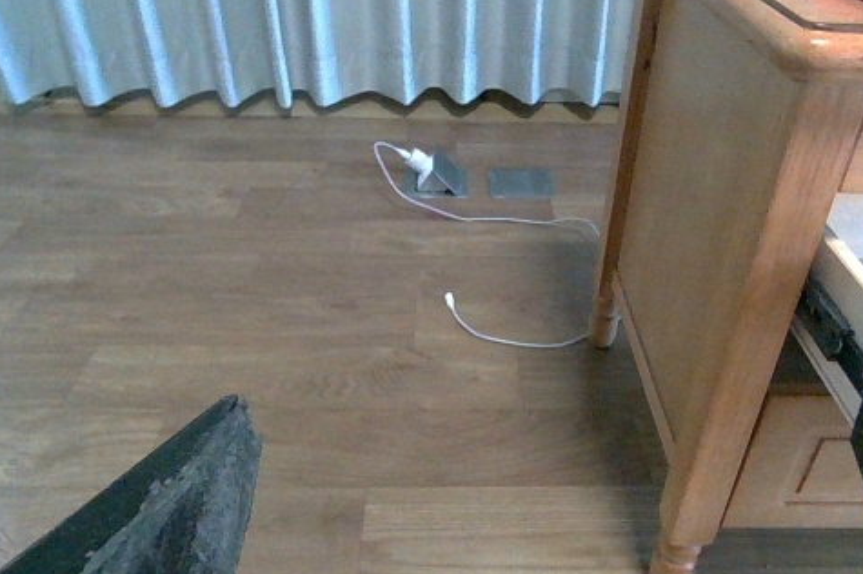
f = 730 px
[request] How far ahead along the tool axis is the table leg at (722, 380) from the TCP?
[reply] 311 mm
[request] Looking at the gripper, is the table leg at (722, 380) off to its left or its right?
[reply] Right
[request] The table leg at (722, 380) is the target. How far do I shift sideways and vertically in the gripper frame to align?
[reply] Right: 157 mm; down: 236 mm
